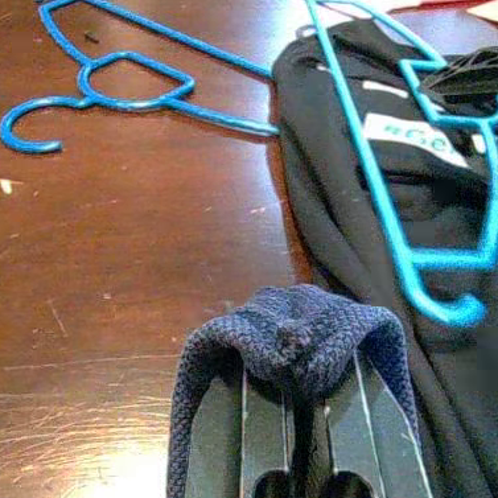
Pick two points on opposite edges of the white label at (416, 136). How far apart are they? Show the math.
True size ~ 5.2 cm
Endpoints: (365, 121), (454, 148)
Size in the image = sqrt((454 - 365)**2 + (148 - 121)**2) = 93 px
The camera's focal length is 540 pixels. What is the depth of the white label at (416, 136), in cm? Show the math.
Distance from the camera = focal length * true size / size in the image = 540 * 5.2 / 93 = 30.2 cm
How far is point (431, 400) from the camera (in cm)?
19.7
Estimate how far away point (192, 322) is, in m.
0.240
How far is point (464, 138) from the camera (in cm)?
29.9
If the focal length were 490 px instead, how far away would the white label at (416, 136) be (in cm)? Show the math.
Distance from the camera = focal length * true size / size in the image = 490 * 5.2 / 93 = 27.4 cm
